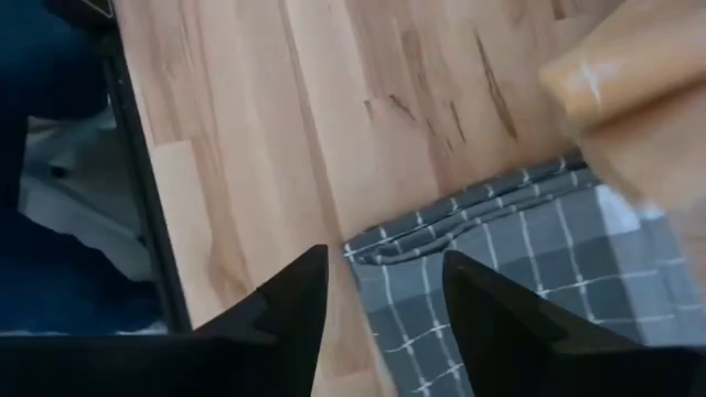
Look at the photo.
> Looking at this photo, what's the depth of the point at column 548, row 43?
12.0 inches.
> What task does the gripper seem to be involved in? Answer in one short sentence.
It seems to be handling or folding cloth on a table.
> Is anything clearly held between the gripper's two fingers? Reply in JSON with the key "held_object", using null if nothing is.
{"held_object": null}
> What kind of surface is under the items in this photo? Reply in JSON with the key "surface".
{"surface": "wooden tabletop"}
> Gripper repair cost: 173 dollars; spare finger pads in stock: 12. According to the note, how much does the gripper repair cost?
173 dollars
